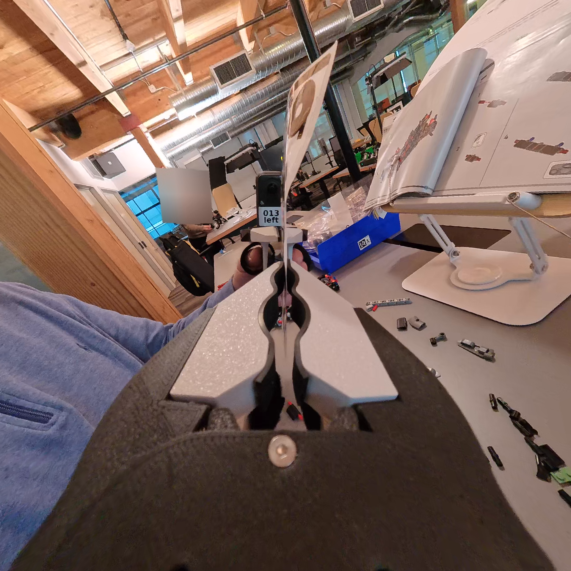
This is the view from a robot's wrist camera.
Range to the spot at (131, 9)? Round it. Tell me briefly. 10 ft, roughly.
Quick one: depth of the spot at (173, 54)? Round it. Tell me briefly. 13 ft, roughly.
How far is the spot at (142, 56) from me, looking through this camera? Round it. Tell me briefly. That's 12 ft.
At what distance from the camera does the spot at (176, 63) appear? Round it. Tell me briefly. Somewhere near 13 ft.
